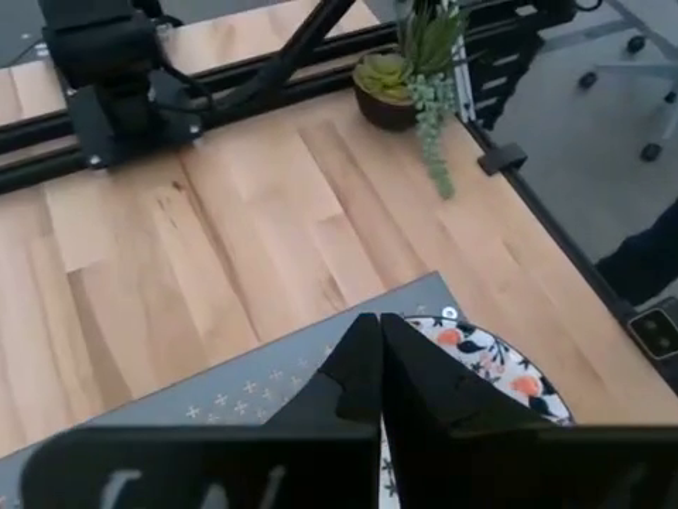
Q1. Give the depth of the floral bowl at [499, 366] relative to the camera.
A1. Depth: 7.9 inches.

Q2. From the camera, how far is the spot at pixel [572, 126]?
A2. The depth is 69.2 inches.

Q3. I need the actual distance from the floral bowl at [499, 366] to the spot at pixel [565, 423], not the on-screen one.
A3. I get 1.4 inches.

Q4. Need depth of the spot at pixel [605, 323] from the camera.
A4. 17.8 inches.

